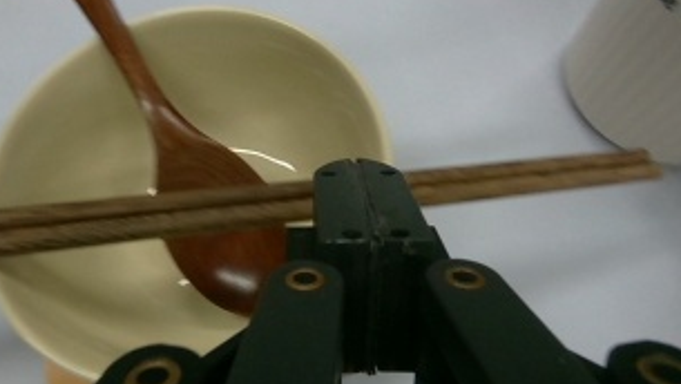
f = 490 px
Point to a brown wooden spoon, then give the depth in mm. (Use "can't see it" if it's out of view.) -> (177,150), 163 millimetres
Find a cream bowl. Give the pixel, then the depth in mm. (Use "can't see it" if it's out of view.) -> (289,74), 173 millimetres
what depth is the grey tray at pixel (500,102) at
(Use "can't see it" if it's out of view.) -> can't see it
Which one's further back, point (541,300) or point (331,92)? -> point (541,300)
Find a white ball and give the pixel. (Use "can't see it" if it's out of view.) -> can't see it
